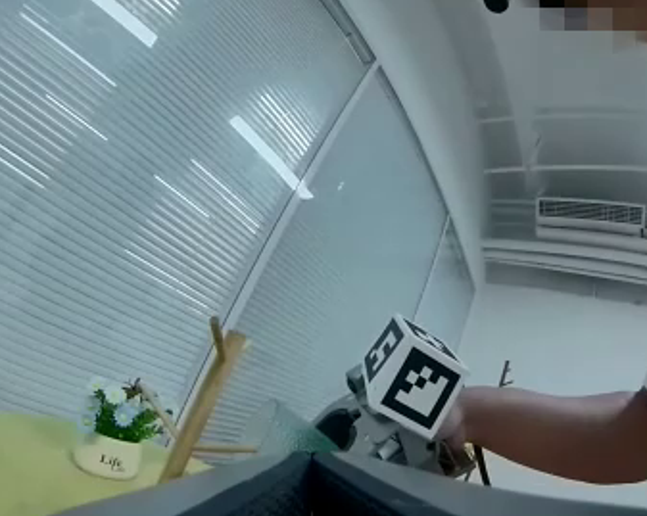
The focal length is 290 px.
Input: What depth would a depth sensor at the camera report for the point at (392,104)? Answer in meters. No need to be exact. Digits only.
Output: 1.4
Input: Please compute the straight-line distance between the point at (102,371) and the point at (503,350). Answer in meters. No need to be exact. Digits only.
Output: 2.8
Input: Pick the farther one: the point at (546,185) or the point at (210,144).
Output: point at (546,185)
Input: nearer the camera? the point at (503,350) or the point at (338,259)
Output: point at (338,259)
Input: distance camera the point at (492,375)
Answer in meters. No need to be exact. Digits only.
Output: 2.2
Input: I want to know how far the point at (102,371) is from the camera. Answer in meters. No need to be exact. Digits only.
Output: 0.5
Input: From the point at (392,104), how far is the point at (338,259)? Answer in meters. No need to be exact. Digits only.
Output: 0.9
